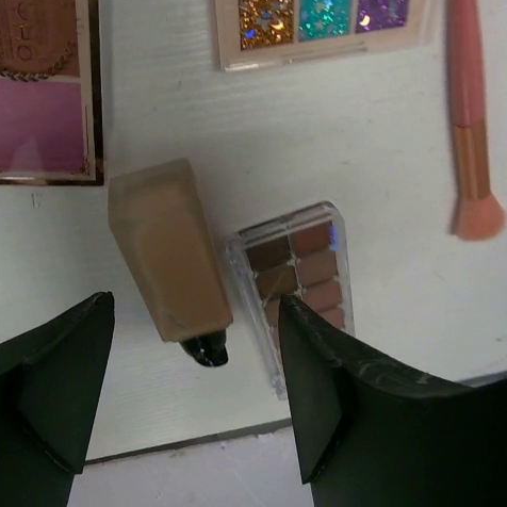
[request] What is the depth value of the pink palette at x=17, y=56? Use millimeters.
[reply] ~122 mm
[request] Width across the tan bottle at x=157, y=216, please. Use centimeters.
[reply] ~3.1 cm
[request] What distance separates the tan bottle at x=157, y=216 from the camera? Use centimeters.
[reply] ~14.2 cm
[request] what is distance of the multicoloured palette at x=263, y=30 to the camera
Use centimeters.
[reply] ~13.2 cm
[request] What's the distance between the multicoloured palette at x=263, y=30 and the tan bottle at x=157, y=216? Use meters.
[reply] ~0.069 m
